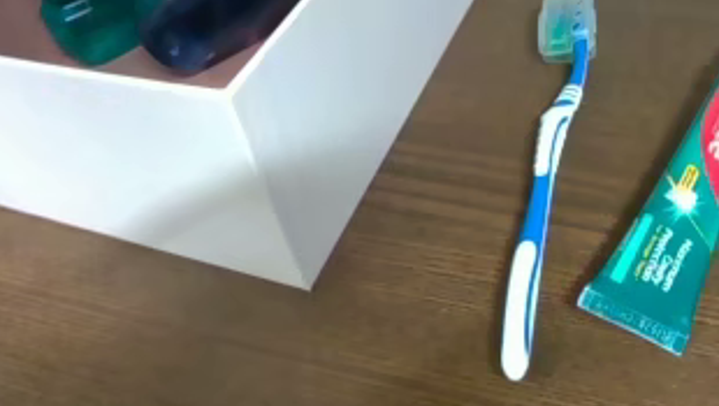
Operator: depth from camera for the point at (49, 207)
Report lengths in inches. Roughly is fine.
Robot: Close to 12 in.
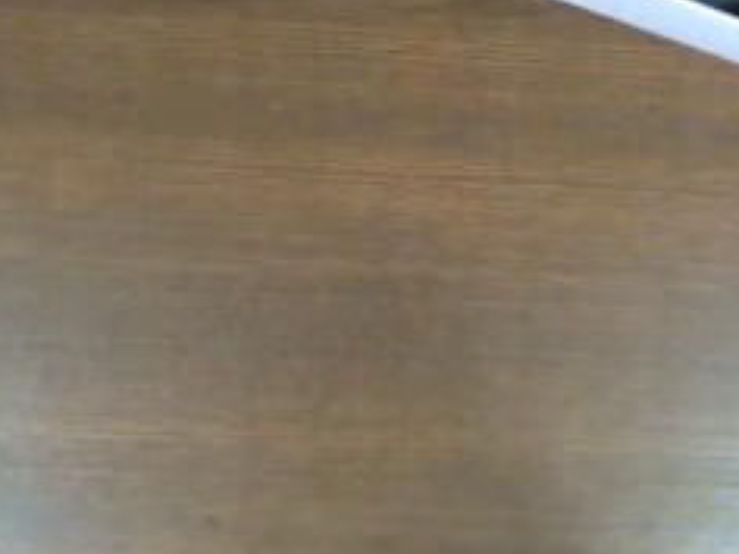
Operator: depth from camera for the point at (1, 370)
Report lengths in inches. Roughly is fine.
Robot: Close to 16 in.
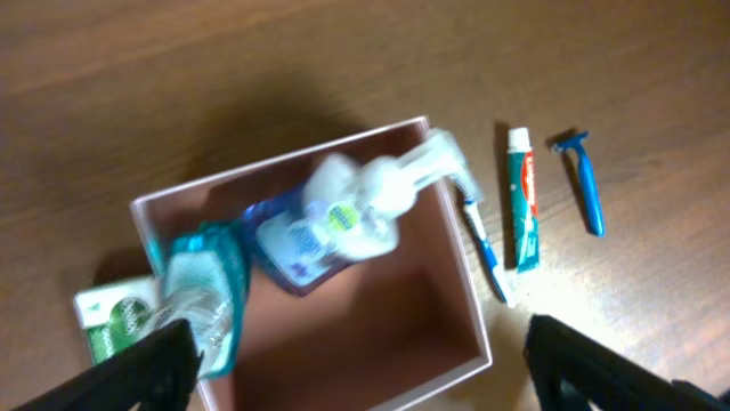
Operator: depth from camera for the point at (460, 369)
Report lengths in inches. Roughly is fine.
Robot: Close to 11 in.
